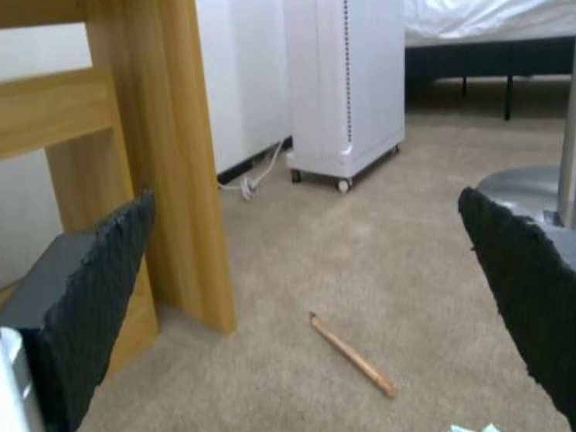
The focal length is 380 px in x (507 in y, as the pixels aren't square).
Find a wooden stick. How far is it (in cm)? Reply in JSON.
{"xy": [341, 345], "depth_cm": 77.8}
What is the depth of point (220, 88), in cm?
169.7
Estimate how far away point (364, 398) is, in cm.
68.1
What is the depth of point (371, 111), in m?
1.509
